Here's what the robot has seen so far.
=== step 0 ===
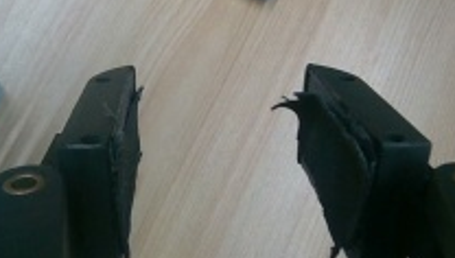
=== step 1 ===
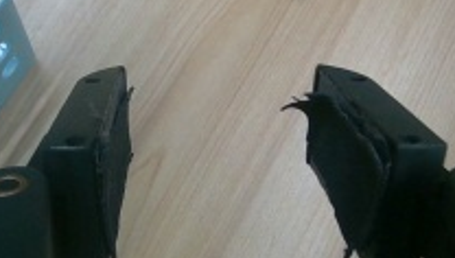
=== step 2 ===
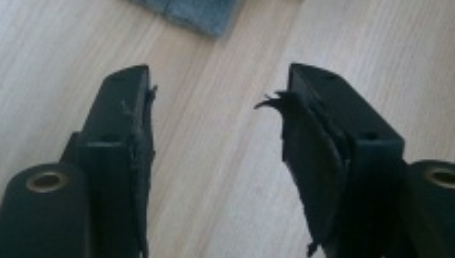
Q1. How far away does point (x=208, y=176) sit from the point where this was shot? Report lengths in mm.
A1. Point (x=208, y=176) sits about 175 millimetres away.

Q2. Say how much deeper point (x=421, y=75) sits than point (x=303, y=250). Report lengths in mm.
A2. Estimated 28 millimetres.

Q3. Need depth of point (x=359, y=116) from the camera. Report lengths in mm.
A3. About 88 millimetres.

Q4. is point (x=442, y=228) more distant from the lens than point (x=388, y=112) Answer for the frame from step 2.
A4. No.

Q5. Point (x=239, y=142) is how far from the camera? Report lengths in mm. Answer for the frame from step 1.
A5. Roughly 197 millimetres from the viewpoint.

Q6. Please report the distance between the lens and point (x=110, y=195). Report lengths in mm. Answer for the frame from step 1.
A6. Estimated at 83 millimetres.

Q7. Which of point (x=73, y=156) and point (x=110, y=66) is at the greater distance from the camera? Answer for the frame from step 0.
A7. Point (x=110, y=66), by depth.

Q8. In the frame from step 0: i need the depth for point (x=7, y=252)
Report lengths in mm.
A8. Roughly 59 millimetres from the viewpoint.

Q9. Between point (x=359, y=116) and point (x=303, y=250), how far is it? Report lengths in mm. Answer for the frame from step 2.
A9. Looks like 100 millimetres.

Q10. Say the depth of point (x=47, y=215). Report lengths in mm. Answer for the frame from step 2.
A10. I'd estimate 65 millimetres.

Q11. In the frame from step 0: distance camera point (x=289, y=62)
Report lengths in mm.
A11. Maybe 212 millimetres.

